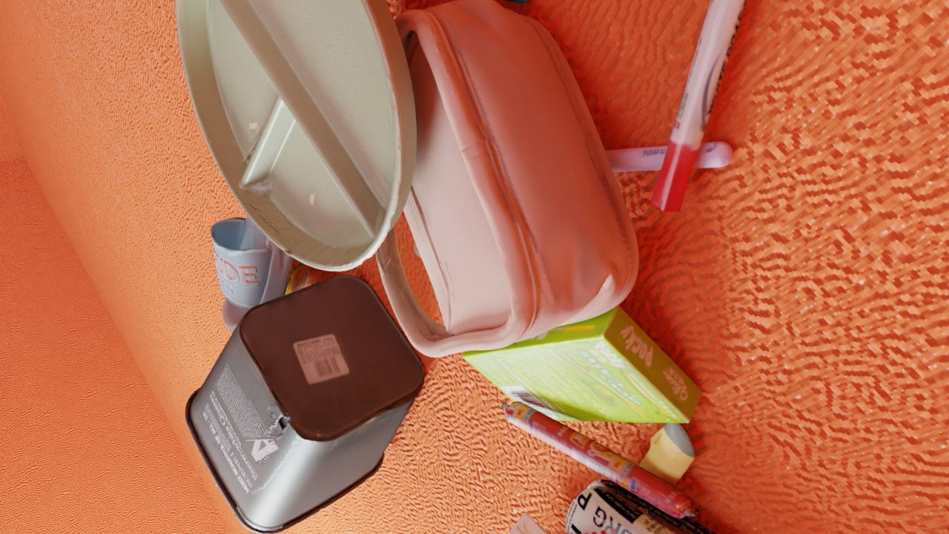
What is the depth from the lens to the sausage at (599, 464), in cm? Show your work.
Edges: (504, 404), (695, 514)
True span across the line of sight ≈ 15.3 cm
Span in pixels = √((695 - 504)² + (514 - 404)²) = 220 px
Focal length ≈ 680 px
Distance from the camera = focal length · true span / span in pixels = 680 · 15.3 / 220 = 47.3 cm
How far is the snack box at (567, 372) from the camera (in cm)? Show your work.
Edges: (466, 362), (678, 366)
True span across the line of sight ≈ 14.4 cm
Span in pixels = √((678 - 466)² + (366 - 362)²) = 212 px
Distance from the camera = focal length · true span / span in pixels = 680 · 14.4 / 212 = 46.2 cm
